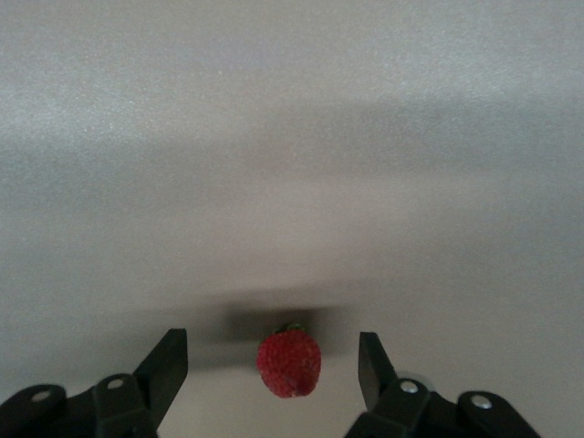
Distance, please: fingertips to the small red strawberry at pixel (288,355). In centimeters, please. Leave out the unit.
1.4
